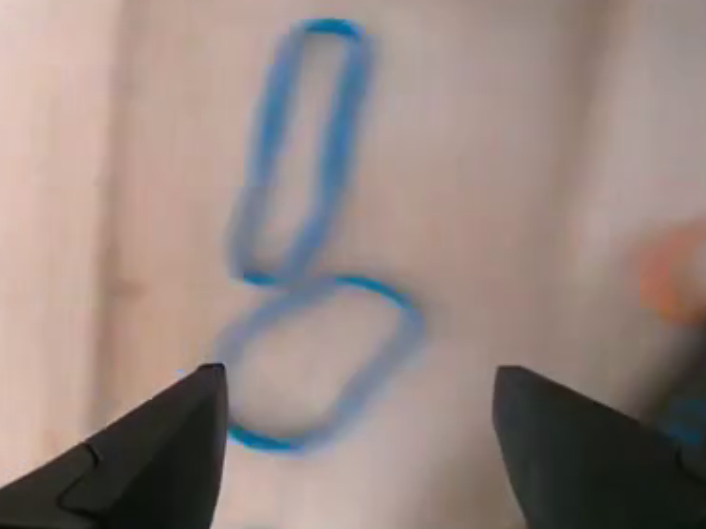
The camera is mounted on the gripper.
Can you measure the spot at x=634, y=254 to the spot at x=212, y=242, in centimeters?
12.2 cm
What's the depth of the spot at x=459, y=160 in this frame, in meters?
0.178 m
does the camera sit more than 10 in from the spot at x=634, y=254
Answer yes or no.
No
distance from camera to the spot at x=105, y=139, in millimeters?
183 mm
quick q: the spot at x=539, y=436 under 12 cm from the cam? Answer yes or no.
Yes
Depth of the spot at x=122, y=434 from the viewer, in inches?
3.0 in
